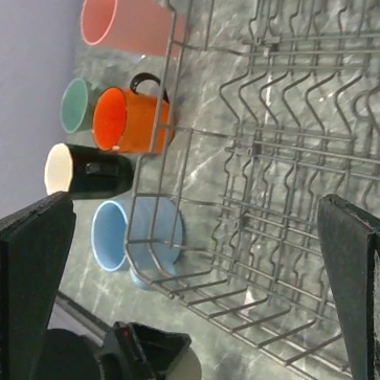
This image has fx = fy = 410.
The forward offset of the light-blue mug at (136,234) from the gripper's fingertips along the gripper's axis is 16 centimeters.
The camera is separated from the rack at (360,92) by 39 centimeters.
